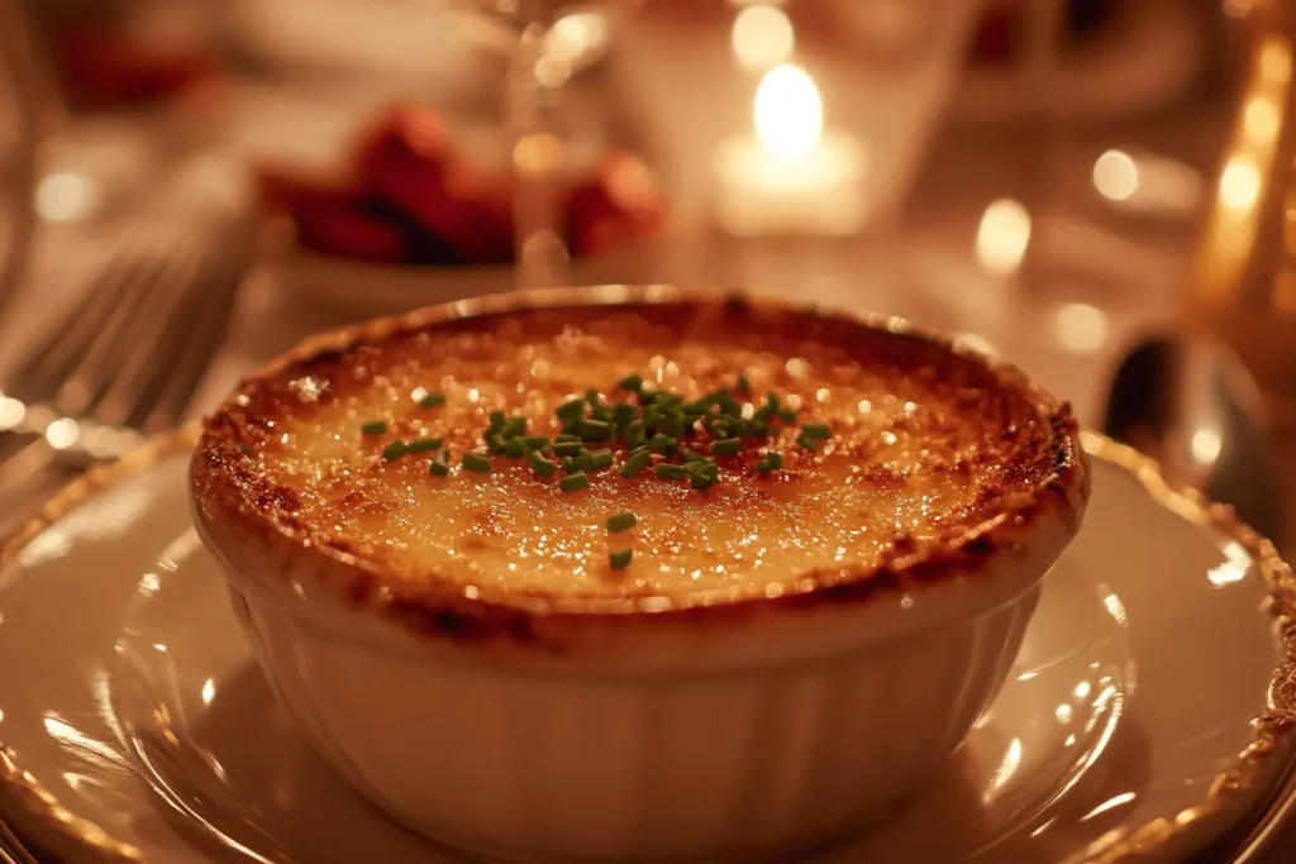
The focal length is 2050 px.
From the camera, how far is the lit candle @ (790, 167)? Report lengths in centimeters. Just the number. 54.7
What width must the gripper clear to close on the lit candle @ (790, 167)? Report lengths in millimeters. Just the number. 39
